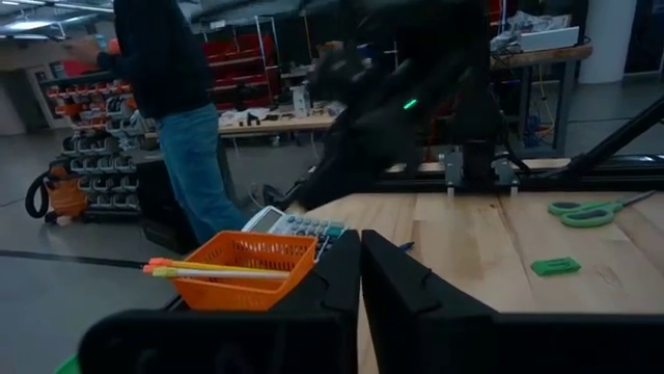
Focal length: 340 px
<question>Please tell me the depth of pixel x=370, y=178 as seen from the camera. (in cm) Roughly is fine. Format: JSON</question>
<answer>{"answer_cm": 30}</answer>
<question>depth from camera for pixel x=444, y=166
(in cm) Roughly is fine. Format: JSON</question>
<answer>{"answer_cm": 70}</answer>
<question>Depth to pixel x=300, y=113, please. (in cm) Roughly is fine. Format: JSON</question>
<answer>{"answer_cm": 216}</answer>
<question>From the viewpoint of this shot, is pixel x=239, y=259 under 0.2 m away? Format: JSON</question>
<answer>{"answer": false}</answer>
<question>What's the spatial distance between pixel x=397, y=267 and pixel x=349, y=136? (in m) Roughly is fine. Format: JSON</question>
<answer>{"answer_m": 0.22}</answer>
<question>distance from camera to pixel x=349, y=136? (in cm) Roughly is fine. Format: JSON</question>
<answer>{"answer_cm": 29}</answer>
